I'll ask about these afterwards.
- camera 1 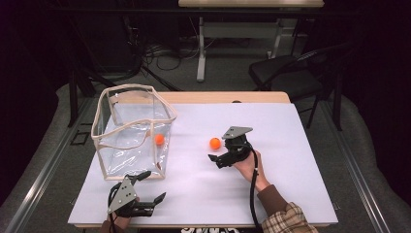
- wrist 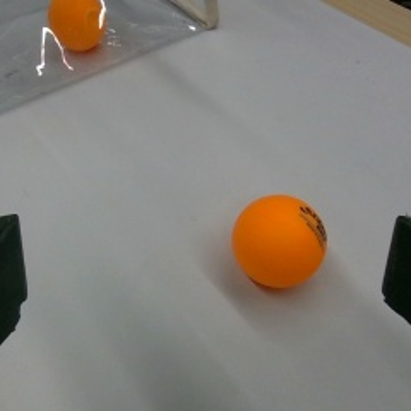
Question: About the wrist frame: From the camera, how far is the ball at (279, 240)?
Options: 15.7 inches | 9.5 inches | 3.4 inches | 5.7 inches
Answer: 5.7 inches

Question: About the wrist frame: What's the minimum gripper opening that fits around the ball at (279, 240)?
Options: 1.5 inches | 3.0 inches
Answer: 1.5 inches

